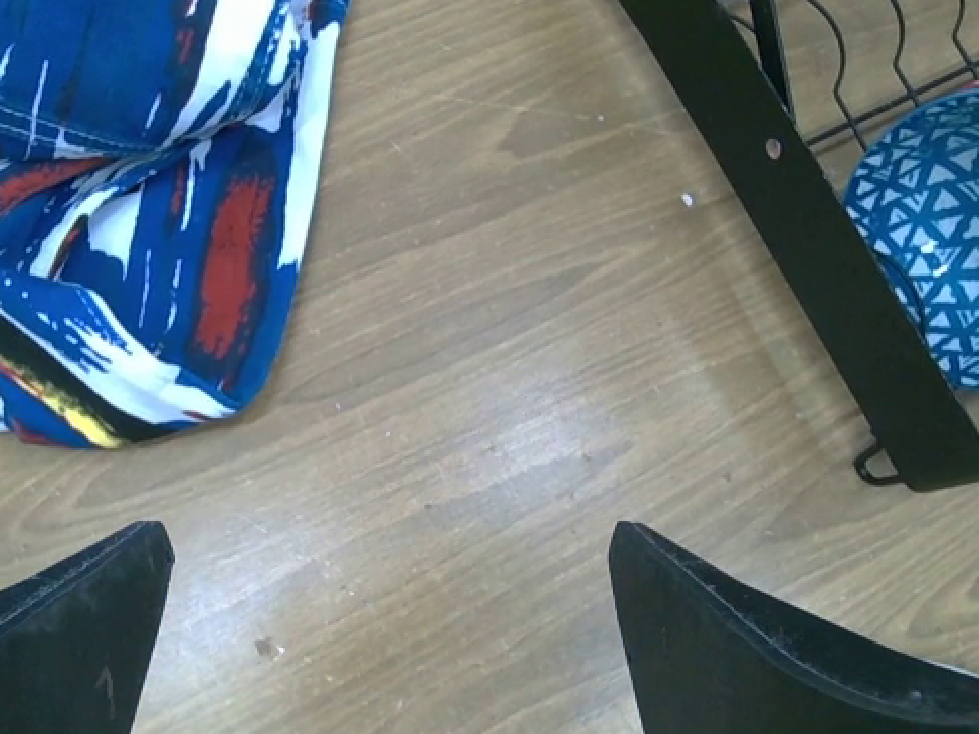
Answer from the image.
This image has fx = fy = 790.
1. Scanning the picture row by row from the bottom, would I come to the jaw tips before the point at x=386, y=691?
No.
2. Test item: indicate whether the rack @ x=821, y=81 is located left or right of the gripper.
To grasp the rack @ x=821, y=81, the jaws have to slide right.
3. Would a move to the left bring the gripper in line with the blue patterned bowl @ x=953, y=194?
No.
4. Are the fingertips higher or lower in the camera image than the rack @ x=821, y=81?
In the camera image, the fingertips appear lower than the rack @ x=821, y=81.
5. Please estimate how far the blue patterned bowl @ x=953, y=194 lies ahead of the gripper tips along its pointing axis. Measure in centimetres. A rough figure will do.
Moving straight along its axis, the tool tip reaches the level of the blue patterned bowl @ x=953, y=194 after 20 centimetres.
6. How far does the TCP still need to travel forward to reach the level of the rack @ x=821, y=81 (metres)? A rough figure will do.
In the gripper's forward direction, the gap from the tips to the rack @ x=821, y=81 measures 0.29 metres.
